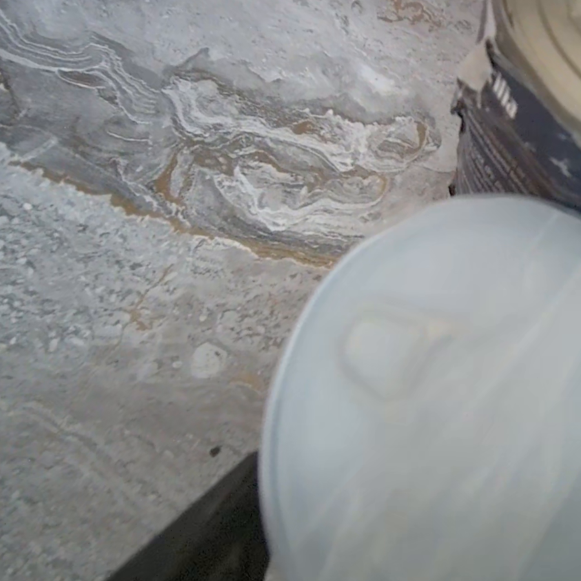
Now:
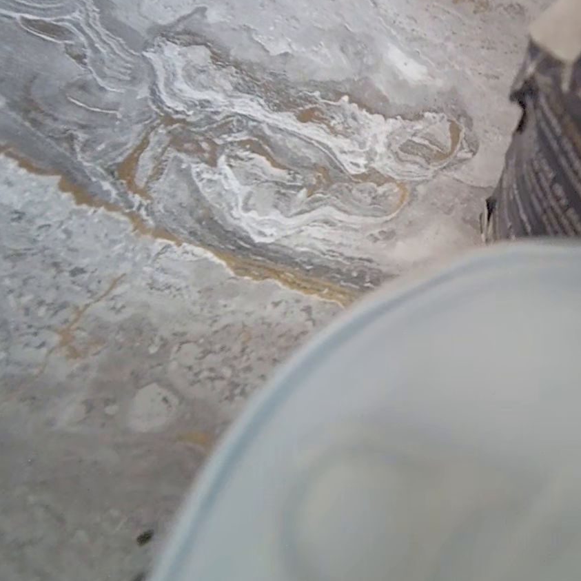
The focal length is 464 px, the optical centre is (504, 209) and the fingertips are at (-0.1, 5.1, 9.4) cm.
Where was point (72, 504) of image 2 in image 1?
[157, 433]
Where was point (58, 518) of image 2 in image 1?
[149, 443]
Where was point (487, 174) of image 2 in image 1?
[449, 161]
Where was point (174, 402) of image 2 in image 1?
[223, 354]
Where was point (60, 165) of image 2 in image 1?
[109, 186]
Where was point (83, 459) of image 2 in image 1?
[161, 401]
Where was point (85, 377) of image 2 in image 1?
[153, 342]
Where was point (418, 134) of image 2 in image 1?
[392, 135]
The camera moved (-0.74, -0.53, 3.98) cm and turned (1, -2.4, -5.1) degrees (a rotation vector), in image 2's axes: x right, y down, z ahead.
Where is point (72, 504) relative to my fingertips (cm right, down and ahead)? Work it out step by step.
Same point in image 1: (157, 433)
Lens distortion: small
Corrected for the turn = (157, 433) rotated by (-1, 2.4, 5.1) degrees = (166, 406)
Shift in y = 406 - 504 = -98 px
Pixels from centre = 406 - 209 = 197 px
Depth = (focal length × move down - pixels from centre × move ahead) / shift = (464 × (-0.53) - 197 × 3.98) / (-98) = (-245.92 - 784.06) / (-98) = -1029.98 / (-98) = 10.5 cm
Right of the camera ≈ -9.8 cm
Down from the camera ≈ 6.3 cm
Offset = (right, down, depth) - fingertips = (-9.8, 6.3, 10.5) - (-0.1, 5.1, 9.4) = (-9.7, 1.2, 1.1) cm
Between the fingers? no
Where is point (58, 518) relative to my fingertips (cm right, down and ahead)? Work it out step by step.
Same point in image 1: (149, 443)
Lens distortion: small
Corrected for the turn = (149, 443) rotated by (-1, 2.4, 5.1) degrees = (157, 415)
Shift in y = 415 - 518 = -103 px
Pixels from centre = 415 - 209 = 206 px
Depth = (focal length × move down - pixels from centre × move ahead) / shift = (464 × (-0.53) - 206 × 3.98) / (-103) = (-245.92 - 819.88) / (-103) = -1065.8 / (-103) = 10.3 cm
Right of the camera ≈ -9.9 cm
Down from the camera ≈ 6.4 cm
Offset = (right, down, depth) - fingertips = (-9.9, 6.4, 10.3) - (-0.1, 5.1, 9.4) = (-9.8, 1.3, 0.9) cm
Between the fingers? no
